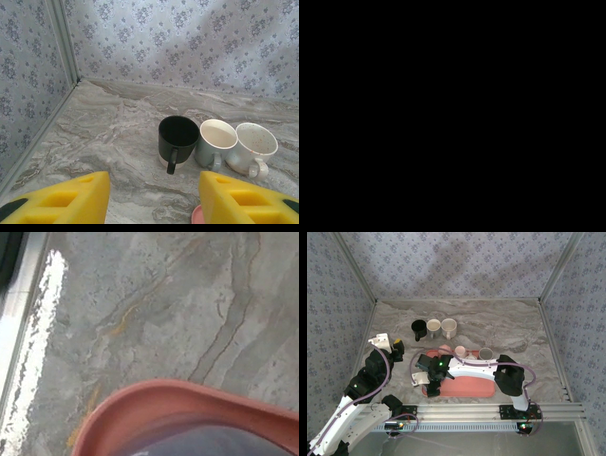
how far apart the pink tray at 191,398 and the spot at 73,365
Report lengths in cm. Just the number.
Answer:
4.9
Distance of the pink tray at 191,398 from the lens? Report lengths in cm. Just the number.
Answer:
15.6
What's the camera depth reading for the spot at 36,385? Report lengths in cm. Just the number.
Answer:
16.6
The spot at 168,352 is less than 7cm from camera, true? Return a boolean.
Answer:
false
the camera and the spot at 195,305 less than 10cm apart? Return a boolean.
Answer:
false
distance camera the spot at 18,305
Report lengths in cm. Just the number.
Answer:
17.0
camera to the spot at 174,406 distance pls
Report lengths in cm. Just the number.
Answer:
15.8
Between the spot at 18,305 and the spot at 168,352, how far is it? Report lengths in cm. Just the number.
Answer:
6.2
